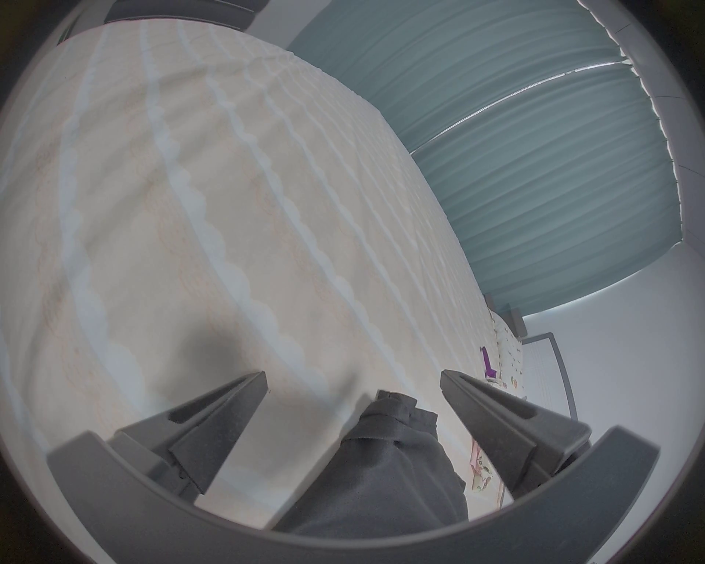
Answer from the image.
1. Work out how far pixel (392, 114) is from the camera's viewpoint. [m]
Roughly 1.085 metres.
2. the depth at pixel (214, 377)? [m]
It's roughly 0.079 metres from the lens.
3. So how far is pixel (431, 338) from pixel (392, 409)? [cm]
Around 17.7 centimetres.
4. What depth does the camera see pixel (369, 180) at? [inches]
12.0 inches from the camera.
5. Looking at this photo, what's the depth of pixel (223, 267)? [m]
Looks like 0.101 metres.
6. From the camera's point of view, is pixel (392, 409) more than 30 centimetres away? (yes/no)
no
